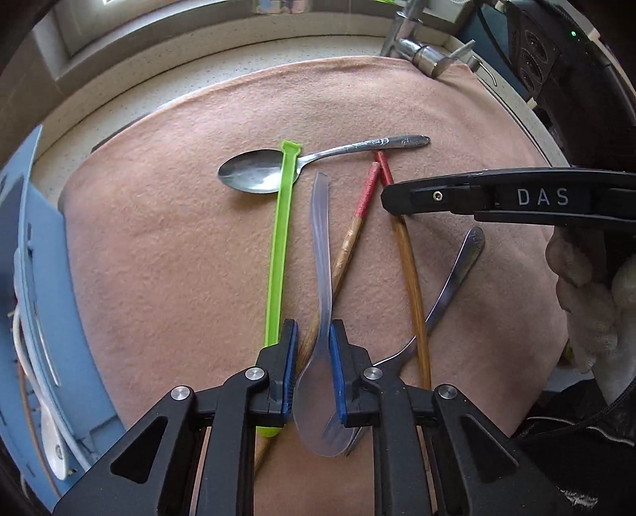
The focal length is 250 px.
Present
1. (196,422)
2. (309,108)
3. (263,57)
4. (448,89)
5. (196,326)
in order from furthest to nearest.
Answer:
(263,57) > (448,89) > (309,108) > (196,326) > (196,422)

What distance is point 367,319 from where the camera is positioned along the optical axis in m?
0.131

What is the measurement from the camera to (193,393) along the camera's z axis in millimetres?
67

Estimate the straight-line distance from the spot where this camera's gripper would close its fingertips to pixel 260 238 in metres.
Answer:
0.057

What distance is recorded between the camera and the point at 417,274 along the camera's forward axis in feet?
0.455

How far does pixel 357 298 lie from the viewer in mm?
133

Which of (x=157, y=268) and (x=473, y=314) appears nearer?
(x=157, y=268)

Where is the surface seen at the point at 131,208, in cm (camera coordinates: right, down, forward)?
(-11.8, -3.6, 12.3)

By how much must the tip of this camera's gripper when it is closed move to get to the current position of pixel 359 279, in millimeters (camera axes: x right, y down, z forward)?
(26, -26, 5)

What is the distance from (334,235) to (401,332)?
6.9 centimetres

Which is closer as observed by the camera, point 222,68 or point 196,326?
point 196,326

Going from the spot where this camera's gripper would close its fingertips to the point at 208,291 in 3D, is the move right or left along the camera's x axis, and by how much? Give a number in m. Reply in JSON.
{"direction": "left", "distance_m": 0.055}

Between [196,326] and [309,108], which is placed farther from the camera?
[309,108]

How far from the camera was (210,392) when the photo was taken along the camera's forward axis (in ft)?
0.236

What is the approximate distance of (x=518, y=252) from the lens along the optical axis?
161 mm

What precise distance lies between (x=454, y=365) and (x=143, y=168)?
0.250 m

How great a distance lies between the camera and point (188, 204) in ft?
0.428

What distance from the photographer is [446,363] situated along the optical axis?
131 millimetres

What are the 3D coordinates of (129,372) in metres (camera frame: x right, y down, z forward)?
(-0.105, 0.062, 0.100)

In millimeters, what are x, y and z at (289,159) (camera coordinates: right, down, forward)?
(-15, -66, 145)

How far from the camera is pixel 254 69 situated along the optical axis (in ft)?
0.744

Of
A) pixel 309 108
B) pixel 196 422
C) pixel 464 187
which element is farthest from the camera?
pixel 309 108

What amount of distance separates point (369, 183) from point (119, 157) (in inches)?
7.39

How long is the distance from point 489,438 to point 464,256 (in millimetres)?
133

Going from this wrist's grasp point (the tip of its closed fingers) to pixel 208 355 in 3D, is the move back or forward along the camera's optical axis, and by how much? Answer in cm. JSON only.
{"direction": "back", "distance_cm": 1.8}

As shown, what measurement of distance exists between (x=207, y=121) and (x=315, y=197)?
0.343 ft

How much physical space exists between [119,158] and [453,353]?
0.910 ft
